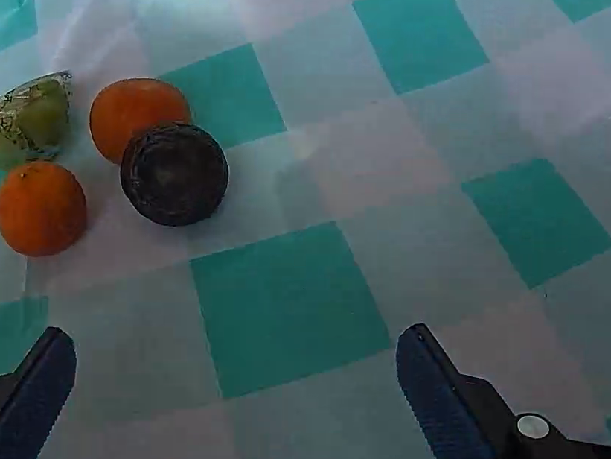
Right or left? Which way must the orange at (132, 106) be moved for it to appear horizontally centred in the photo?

right

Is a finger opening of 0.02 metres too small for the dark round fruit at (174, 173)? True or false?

true

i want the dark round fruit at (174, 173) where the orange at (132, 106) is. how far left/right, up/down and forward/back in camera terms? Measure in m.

0.020 metres to the left, 0.029 metres up and 0.016 metres forward

